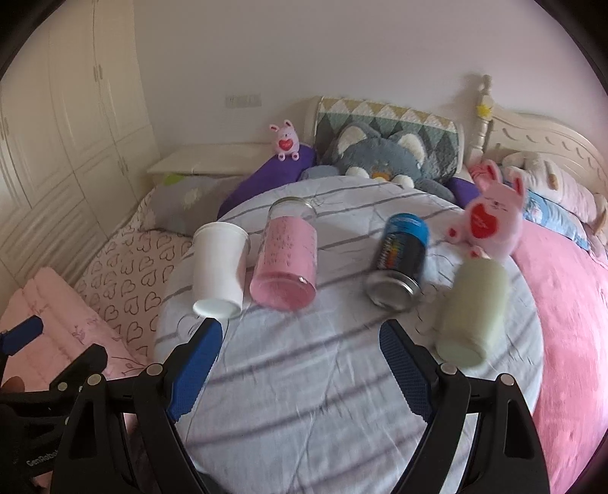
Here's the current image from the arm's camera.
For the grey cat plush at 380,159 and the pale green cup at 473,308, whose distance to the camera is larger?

The grey cat plush is further away.

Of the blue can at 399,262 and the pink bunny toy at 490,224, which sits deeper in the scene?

The pink bunny toy is the farther one.

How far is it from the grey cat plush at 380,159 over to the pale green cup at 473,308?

Approximately 30.6 in.

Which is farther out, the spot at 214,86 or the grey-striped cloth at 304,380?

The spot at 214,86, by depth.

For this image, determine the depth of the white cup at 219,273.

About 8.9 in from the camera.

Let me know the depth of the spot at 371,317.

The depth is 9.6 in.

